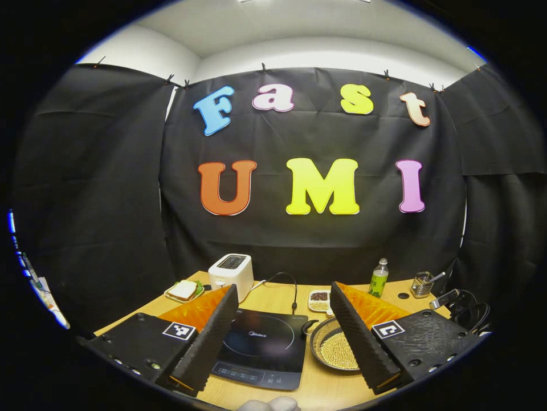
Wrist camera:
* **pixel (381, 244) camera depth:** 73.6 cm
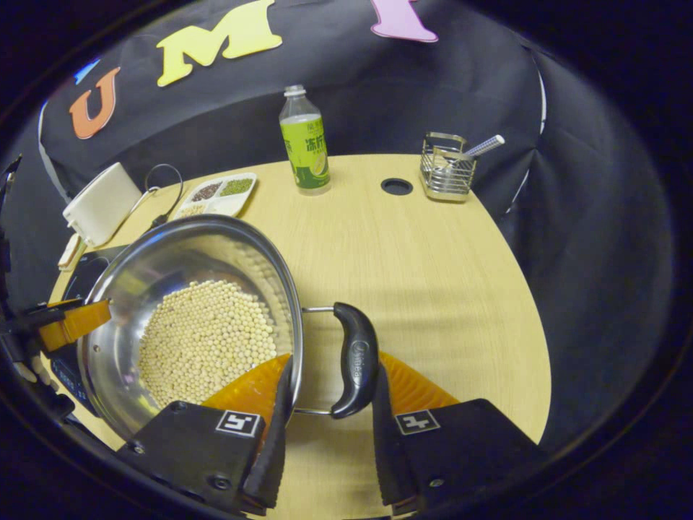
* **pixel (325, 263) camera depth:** 28.7 cm
